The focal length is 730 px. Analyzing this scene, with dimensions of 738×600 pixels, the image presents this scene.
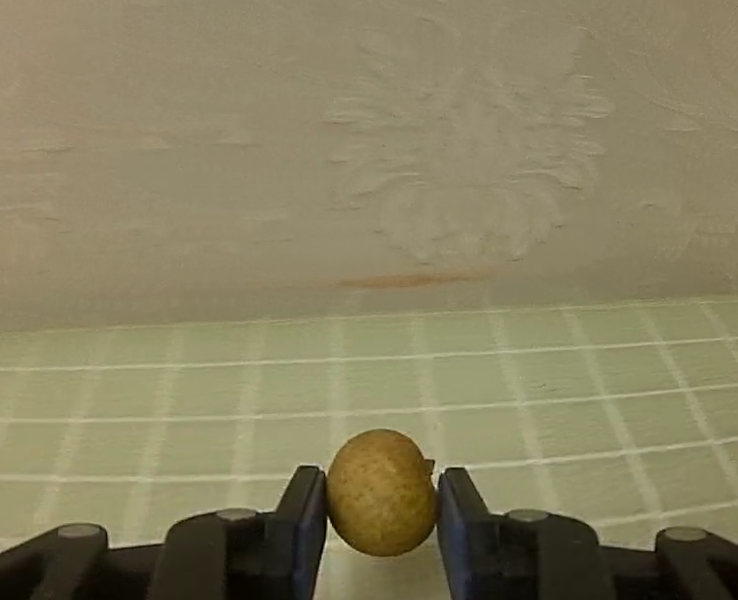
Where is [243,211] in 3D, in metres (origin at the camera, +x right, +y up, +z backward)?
(-0.062, 0.044, -0.356)

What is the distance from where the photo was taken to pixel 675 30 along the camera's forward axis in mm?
318

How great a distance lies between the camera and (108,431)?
28.5 centimetres

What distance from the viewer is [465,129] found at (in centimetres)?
34.1

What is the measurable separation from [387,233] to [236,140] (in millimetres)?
89

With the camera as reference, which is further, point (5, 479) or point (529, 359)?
point (529, 359)

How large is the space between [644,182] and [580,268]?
0.058m

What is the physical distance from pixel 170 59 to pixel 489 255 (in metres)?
0.187

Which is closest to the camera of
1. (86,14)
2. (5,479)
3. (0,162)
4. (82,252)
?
(5,479)

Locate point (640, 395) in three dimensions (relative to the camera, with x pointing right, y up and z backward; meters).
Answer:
(0.114, -0.040, -0.291)

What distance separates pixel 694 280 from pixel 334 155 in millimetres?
213

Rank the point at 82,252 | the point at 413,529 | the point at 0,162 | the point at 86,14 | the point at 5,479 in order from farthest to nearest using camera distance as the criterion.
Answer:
the point at 82,252 → the point at 0,162 → the point at 86,14 → the point at 5,479 → the point at 413,529

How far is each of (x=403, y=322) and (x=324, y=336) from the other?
3.8cm

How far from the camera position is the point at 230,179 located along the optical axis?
34.8 cm

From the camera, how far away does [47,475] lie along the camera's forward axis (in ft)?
0.855

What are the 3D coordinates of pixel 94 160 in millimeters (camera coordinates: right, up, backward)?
(-136, 69, -338)

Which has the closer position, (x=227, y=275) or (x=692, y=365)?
(x=692, y=365)

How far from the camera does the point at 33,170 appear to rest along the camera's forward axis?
0.337m

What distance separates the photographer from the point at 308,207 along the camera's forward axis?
1.172ft

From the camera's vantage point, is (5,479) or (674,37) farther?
(674,37)

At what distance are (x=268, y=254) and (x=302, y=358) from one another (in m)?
0.070

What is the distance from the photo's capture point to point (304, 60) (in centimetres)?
32.2

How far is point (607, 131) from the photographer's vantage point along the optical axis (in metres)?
0.343
